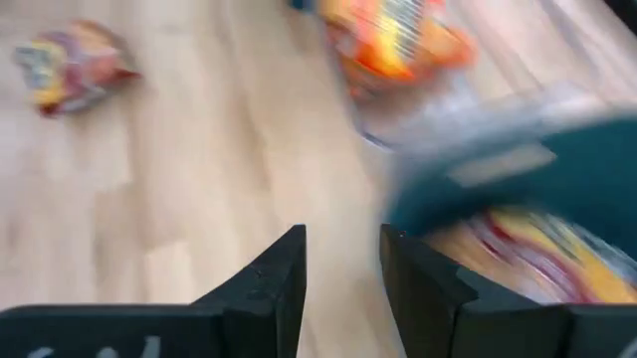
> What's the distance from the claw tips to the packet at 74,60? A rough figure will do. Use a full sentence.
The packet at 74,60 lies roughly 39 centimeters from the fingertips.
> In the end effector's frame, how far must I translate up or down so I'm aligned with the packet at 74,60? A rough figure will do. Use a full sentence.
The up/down offset of the packet at 74,60 from the tool axis, in the gripper's frame, is 6 centimeters up.
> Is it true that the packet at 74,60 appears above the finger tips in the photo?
Yes.
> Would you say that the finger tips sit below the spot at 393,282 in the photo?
No.
